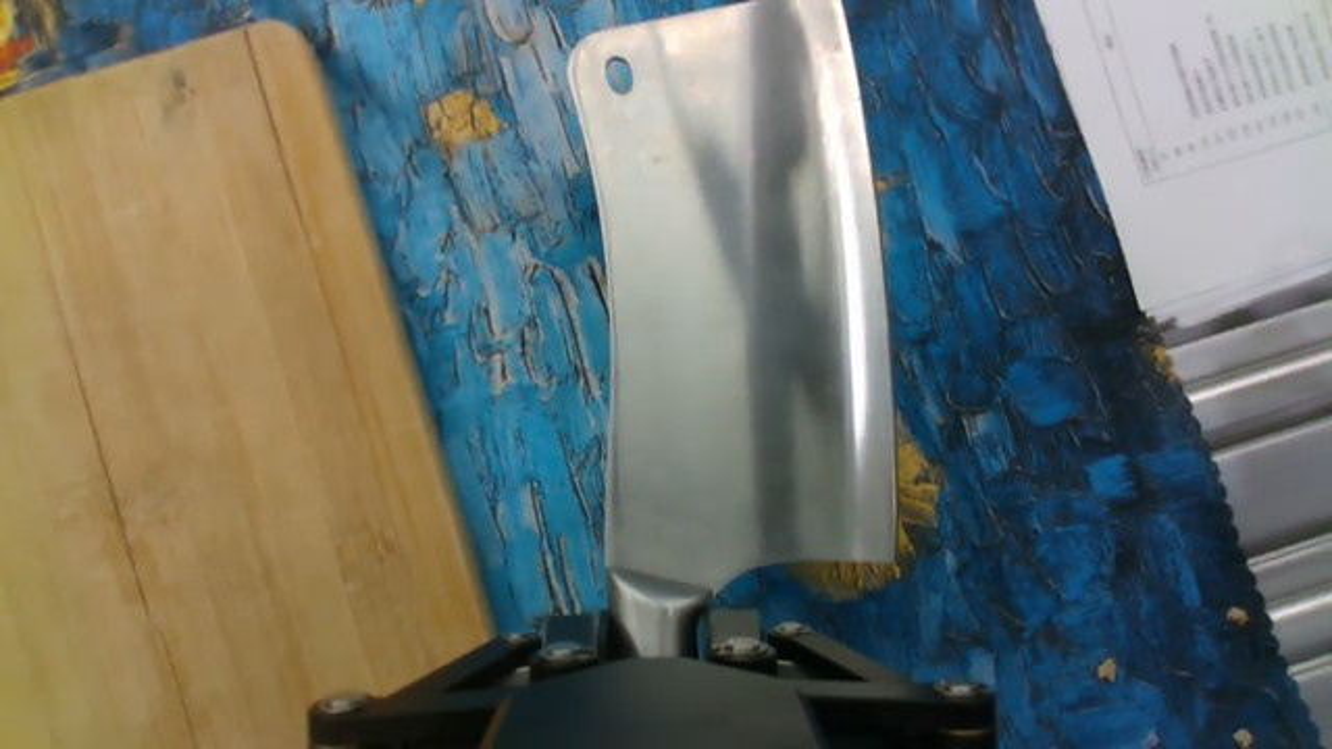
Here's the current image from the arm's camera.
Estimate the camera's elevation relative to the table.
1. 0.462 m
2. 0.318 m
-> 2. 0.318 m
